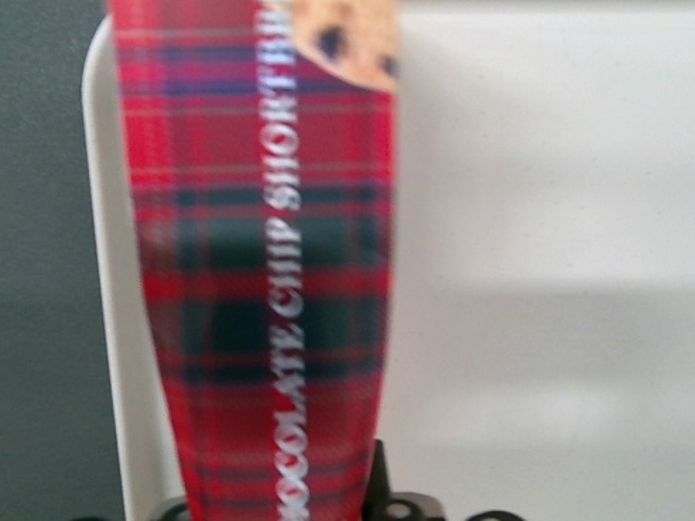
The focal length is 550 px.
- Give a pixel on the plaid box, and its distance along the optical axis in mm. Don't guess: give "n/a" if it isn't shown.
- x=267, y=294, 70 mm
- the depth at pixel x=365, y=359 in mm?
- 75 mm
